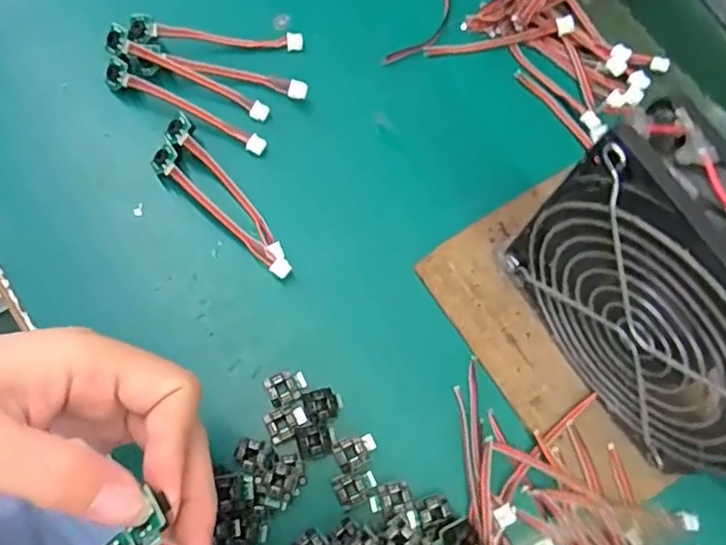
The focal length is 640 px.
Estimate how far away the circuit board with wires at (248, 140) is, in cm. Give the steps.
Edge pixels: (106, 68), (262, 155)
Real size ≈ 8.9 cm
Size in pixels = √((262 − 106)² + (155 − 68)²) = 179 px
Depth = focal length × real size ÷ size in pixels = 640 × 8.9 ÷ 179 = 31.8 cm
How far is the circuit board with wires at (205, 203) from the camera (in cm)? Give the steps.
Edge pixels: (156, 153), (289, 274)
Real size ≈ 8.7 cm
Size in pixels = √((289 − 156)² + (274 − 153)²) = 180 px
Depth = focal length × real size ÷ size in pixels = 640 × 8.7 ÷ 180 = 30.9 cm
